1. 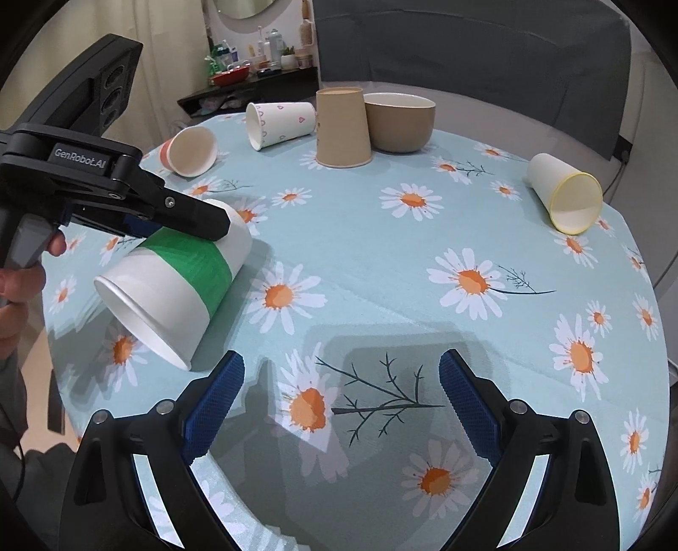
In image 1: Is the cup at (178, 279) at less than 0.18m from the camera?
Yep
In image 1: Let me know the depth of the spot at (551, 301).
Around 0.149m
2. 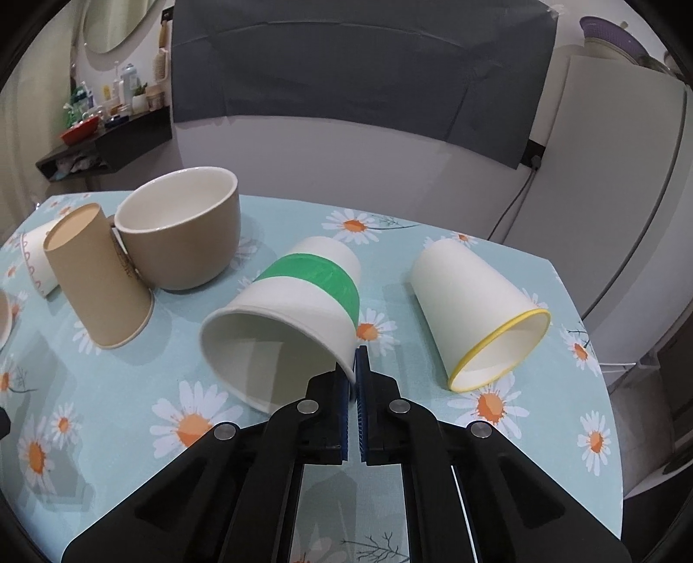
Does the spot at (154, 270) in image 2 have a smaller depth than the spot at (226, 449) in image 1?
Nope
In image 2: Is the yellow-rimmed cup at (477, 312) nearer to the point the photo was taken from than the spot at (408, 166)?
Yep
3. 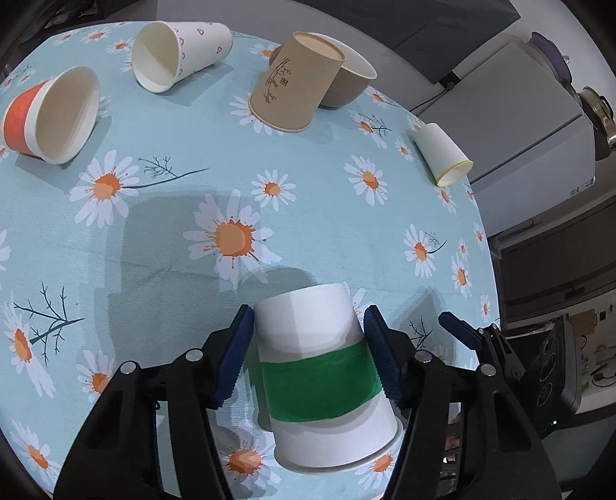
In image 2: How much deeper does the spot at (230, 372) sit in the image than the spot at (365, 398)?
Around 0.039m
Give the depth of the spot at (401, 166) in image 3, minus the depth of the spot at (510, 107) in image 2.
-0.222m
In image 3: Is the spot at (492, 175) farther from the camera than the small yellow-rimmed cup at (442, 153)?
Yep
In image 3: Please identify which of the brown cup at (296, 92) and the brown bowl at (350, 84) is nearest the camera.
The brown cup
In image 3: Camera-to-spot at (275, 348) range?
Around 0.102m
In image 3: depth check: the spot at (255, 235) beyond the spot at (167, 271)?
Yep
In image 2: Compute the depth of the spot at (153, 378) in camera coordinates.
Around 0.130m
